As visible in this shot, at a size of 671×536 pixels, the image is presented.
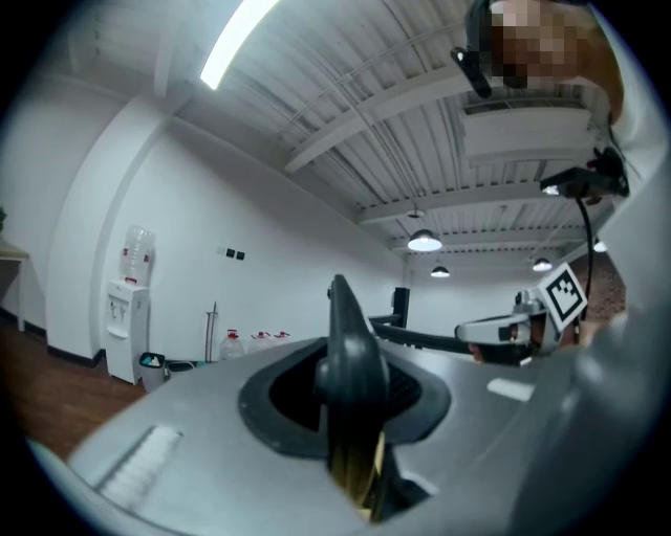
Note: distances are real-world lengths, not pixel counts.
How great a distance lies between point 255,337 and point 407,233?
405.1cm

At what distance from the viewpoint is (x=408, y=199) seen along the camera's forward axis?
248.5 centimetres

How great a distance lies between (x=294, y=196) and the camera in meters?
2.030

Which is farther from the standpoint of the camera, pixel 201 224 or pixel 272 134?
pixel 272 134

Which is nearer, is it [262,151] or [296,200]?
[262,151]

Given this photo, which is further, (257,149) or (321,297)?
(321,297)

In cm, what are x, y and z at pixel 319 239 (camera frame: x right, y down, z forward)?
(-24.5, -38.5, 239.0)

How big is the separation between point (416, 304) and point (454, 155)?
15.219ft

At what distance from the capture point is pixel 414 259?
5348 millimetres

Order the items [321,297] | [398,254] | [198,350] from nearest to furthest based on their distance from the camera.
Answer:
[198,350], [321,297], [398,254]

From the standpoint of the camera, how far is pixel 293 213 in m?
2.039

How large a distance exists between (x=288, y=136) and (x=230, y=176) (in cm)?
85.1

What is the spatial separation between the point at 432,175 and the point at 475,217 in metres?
1.580

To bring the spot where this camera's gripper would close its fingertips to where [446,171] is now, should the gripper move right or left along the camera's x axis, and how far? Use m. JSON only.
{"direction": "right", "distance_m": 1.483}

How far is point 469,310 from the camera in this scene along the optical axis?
3.864 meters

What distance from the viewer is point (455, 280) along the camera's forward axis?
4.358 meters

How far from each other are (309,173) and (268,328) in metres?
2.225

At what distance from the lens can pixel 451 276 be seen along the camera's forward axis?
446.6 cm

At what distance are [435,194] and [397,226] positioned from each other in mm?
1548

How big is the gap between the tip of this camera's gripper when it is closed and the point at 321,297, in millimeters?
2368

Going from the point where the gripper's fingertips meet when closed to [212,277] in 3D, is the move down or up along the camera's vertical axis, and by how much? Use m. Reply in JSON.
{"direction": "down", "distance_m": 0.083}

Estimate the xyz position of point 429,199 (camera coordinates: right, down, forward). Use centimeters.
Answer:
(149.4, -103.4, 219.6)

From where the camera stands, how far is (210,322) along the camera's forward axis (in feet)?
4.162

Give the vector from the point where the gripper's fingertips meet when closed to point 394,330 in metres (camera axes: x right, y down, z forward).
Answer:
(0.324, 0.317, 0.705)

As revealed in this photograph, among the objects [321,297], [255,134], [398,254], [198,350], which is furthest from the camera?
[398,254]

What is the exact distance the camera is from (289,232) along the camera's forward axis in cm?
201.5

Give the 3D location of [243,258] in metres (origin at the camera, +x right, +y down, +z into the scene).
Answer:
(-0.997, -0.068, 1.583)
